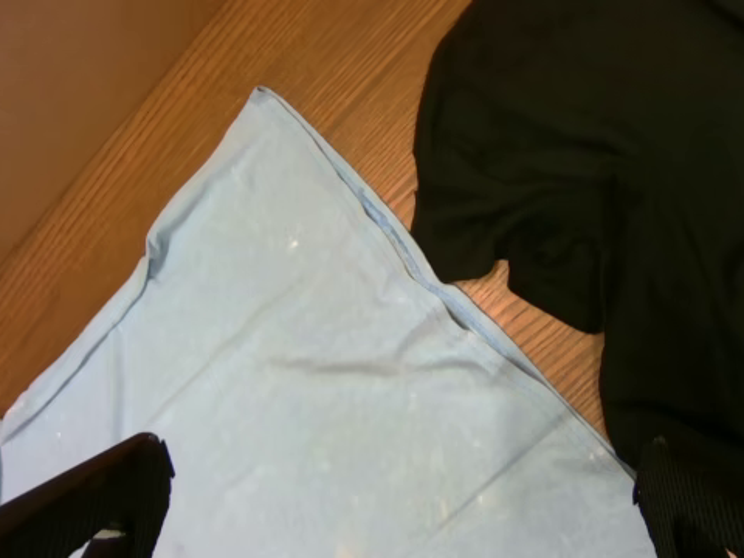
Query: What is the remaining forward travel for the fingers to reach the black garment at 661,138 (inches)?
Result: 11.5 in
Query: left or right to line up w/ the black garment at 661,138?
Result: right
